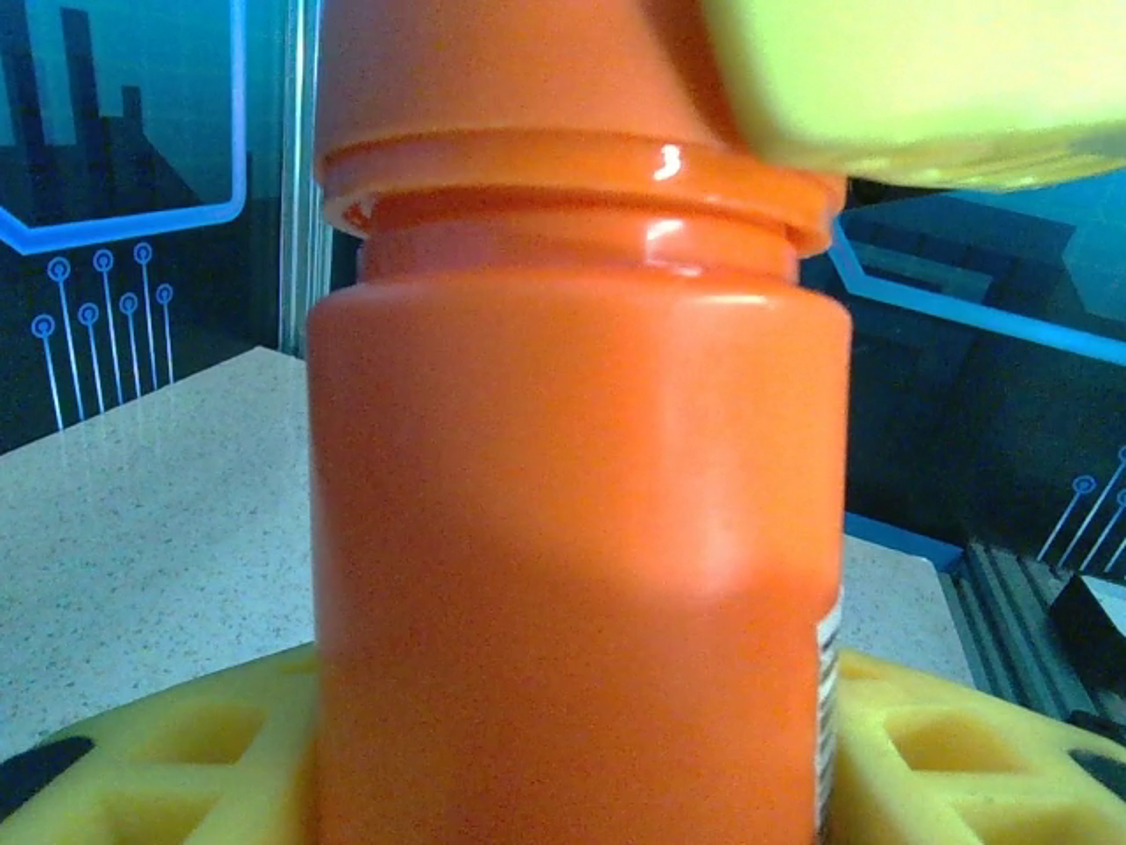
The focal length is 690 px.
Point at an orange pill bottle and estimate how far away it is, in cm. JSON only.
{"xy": [563, 527], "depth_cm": 4.6}
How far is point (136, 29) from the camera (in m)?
0.492
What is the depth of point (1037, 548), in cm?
63.7
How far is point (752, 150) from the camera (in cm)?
4.7
